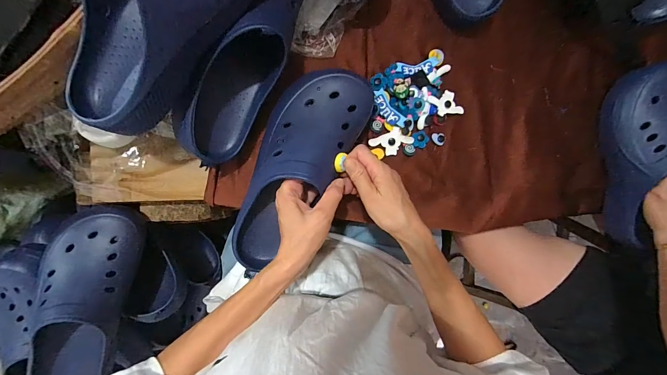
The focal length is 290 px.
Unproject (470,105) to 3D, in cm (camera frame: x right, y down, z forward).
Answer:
(20.8, -12.5, 44.6)

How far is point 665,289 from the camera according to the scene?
0.41 metres

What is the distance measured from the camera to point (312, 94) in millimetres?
359

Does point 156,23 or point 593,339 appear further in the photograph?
point 593,339

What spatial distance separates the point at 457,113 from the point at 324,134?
0.733 feet

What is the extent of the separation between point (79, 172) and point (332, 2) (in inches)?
16.58

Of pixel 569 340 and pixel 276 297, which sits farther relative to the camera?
pixel 569 340

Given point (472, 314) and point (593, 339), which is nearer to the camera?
point (472, 314)

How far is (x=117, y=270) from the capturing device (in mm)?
386

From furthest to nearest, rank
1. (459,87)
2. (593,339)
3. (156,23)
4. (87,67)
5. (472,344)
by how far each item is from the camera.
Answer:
1. (593,339)
2. (459,87)
3. (472,344)
4. (87,67)
5. (156,23)

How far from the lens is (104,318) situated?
0.37 m

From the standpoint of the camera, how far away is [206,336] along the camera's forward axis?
31.3 cm

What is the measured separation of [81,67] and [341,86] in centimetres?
27.0

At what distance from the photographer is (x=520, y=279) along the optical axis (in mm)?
563

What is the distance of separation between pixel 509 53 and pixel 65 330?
0.75 metres

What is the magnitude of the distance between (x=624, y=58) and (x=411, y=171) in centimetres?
38.9

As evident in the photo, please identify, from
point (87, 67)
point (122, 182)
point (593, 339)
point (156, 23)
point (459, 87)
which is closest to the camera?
point (156, 23)

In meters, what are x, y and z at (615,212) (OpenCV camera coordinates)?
(0.443, 0.040, 0.459)

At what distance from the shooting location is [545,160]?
0.46 meters

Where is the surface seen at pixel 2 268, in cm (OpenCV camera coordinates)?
(-44.7, 10.9, 39.5)

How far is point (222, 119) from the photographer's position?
14.97 inches

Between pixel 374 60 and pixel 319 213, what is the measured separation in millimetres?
261

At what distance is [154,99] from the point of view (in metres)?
0.29
